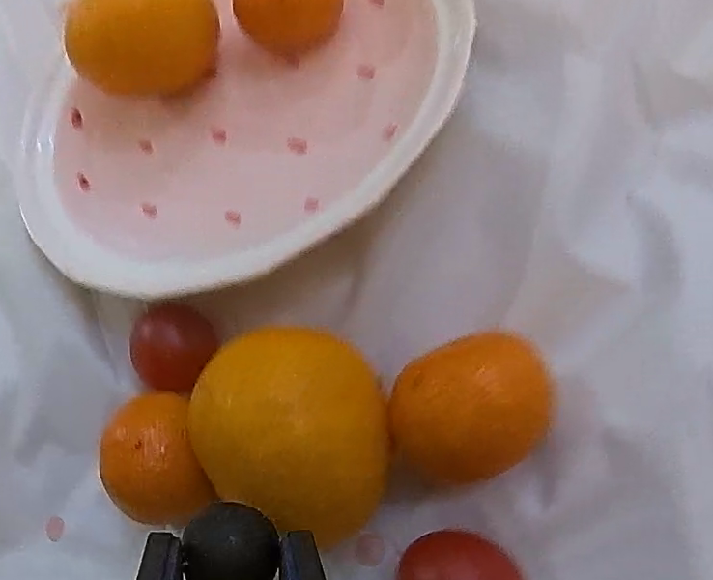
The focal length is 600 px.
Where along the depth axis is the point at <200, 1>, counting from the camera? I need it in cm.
21.9
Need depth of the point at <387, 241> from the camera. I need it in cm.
19.4
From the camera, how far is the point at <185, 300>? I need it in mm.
208
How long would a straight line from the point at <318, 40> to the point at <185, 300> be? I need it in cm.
11.7
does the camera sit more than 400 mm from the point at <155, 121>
nope
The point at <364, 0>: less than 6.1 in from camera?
nope
